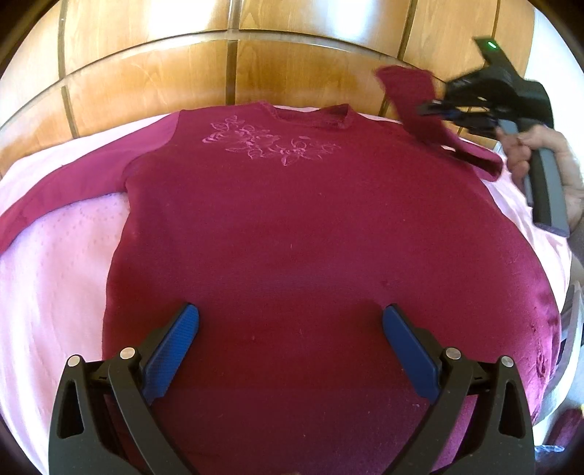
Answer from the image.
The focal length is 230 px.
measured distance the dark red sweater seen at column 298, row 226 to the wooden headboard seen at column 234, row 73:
38.0 cm.
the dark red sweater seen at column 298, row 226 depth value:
13.9 cm.
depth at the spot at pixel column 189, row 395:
7.5 cm.
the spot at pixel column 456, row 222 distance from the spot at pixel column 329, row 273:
13.5 cm.
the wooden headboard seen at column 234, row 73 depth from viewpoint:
32.5 cm.
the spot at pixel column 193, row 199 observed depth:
14.5 cm.
